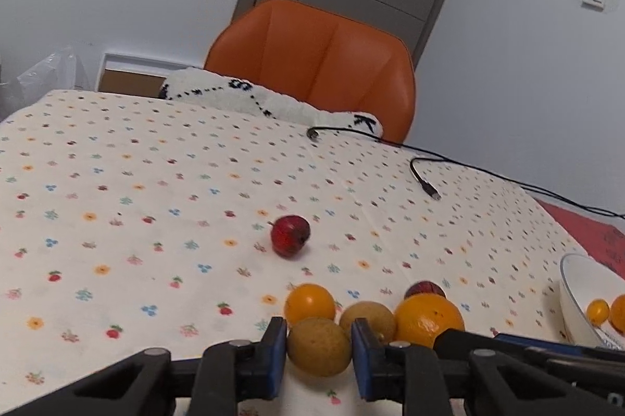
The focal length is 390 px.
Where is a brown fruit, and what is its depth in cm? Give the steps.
Location: (318, 346)
Edges: (319, 317), (319, 377)
Apparent size = 377 - 317 = 60 px
True size: about 2.3 cm
Depth = focal length * true size / apparent size = 390 * 2.3 / 60 = 14.9 cm
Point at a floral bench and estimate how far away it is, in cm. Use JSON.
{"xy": [64, 221], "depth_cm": 18.9}
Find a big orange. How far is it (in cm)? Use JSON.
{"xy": [427, 320], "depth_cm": 18.4}
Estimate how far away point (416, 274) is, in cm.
27.3
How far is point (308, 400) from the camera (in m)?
0.158
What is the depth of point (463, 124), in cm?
141.0
